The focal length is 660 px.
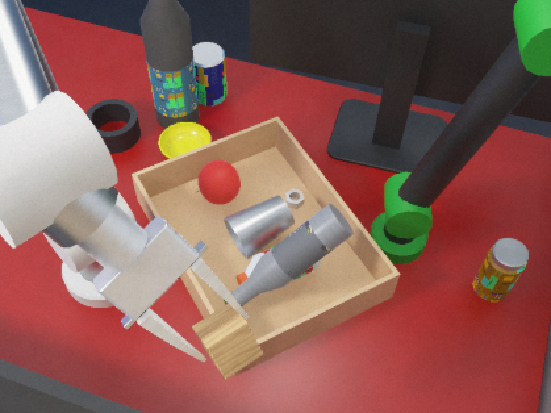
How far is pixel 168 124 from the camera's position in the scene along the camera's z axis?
1325 mm

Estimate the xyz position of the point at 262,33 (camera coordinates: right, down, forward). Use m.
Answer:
(-0.025, -0.312, 1.216)

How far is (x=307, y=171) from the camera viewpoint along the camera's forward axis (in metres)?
1.220

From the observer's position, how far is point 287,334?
39.56 inches

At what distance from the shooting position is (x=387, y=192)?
3.612 ft

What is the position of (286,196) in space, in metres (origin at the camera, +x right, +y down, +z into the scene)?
(0.019, -0.018, 1.219)

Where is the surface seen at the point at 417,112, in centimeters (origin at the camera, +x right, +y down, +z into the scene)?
(29.0, -19.1, 137.1)

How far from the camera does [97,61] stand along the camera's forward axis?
146.3cm

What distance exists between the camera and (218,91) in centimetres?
135.8

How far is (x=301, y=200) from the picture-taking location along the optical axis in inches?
47.75

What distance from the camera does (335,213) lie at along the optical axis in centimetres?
99.7

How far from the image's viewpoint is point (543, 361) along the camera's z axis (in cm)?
105.0
